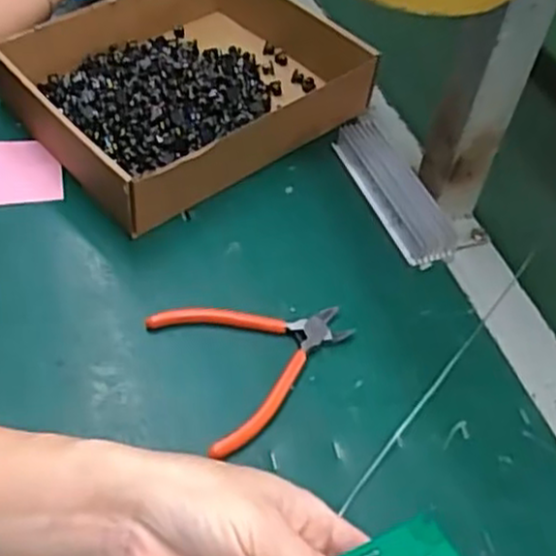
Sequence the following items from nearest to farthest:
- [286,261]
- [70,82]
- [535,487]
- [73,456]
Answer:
1. [73,456]
2. [535,487]
3. [286,261]
4. [70,82]

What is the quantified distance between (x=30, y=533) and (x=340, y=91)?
0.51 m

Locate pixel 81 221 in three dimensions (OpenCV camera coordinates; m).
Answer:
(-0.172, -0.049, 0.637)

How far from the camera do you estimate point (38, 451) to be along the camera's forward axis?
1.019 feet

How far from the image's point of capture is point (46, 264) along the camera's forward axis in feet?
1.96

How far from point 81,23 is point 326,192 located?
30.3 centimetres

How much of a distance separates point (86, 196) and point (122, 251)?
0.07 m

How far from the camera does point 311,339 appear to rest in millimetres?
579

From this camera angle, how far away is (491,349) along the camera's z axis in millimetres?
579

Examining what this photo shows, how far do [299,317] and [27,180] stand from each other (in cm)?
27.6

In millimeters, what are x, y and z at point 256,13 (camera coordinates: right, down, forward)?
(-24, -291, 792)

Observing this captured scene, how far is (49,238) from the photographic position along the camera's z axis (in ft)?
2.03

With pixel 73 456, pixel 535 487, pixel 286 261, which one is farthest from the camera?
pixel 286 261

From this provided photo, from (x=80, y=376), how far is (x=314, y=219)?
24.1 cm

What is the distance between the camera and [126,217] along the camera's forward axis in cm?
62.2

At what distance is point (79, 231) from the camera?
63.0 cm

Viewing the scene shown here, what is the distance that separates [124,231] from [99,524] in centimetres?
36.9

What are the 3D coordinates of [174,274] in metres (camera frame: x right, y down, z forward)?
(-0.086, -0.004, 0.614)

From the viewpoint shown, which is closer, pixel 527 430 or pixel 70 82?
pixel 527 430

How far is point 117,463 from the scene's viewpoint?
0.30 metres

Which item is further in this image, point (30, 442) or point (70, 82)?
point (70, 82)

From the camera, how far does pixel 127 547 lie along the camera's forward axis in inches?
11.67

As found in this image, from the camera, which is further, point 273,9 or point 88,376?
point 273,9
